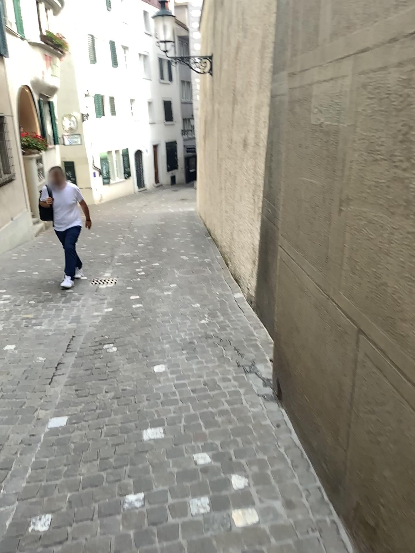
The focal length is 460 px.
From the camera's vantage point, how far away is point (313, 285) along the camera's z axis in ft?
6.79

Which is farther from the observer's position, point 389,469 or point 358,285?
point 358,285

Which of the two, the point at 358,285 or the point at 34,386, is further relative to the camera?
the point at 34,386

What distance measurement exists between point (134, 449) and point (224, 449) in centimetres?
48

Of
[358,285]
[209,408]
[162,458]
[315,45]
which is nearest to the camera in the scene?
[358,285]

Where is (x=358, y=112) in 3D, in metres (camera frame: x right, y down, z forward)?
(0.50, -0.52, 1.52)

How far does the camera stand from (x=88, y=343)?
4.00 m

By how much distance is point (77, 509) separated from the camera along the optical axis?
6.63ft

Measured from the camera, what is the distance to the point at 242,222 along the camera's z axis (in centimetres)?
488

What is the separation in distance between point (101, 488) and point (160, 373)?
1186mm

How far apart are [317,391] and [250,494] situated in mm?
544

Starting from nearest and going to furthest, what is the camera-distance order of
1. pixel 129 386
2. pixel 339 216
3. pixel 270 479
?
pixel 339 216, pixel 270 479, pixel 129 386

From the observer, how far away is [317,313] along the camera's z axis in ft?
6.64

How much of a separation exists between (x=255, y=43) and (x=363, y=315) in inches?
136

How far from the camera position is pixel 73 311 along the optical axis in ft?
16.2

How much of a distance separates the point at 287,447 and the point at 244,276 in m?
2.66

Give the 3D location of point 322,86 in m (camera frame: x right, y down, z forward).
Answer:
(0.46, -0.74, 1.84)

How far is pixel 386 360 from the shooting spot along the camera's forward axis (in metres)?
1.38

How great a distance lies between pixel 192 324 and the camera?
14.0 feet

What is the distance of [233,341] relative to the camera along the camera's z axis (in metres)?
3.78

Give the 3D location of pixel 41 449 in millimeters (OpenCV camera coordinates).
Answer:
(-897, 970, 2488)

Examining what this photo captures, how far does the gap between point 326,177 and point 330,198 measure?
0.32 feet

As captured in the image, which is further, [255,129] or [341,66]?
[255,129]
